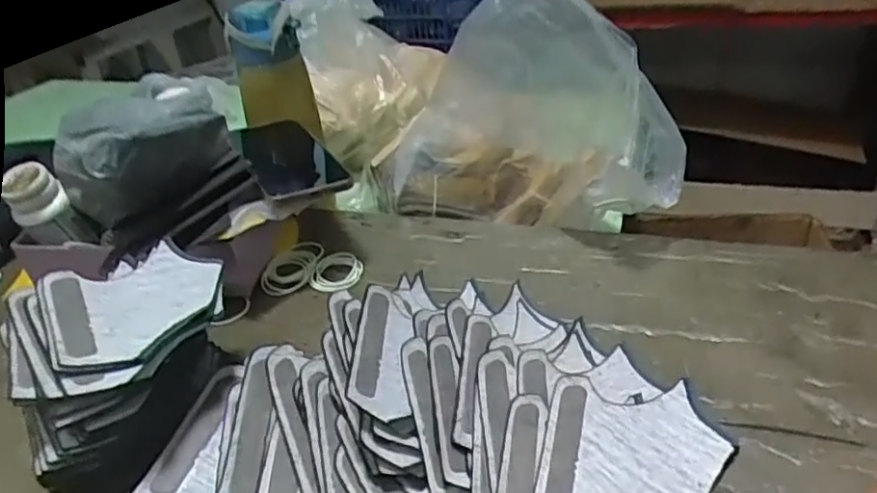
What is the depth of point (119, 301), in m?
0.394
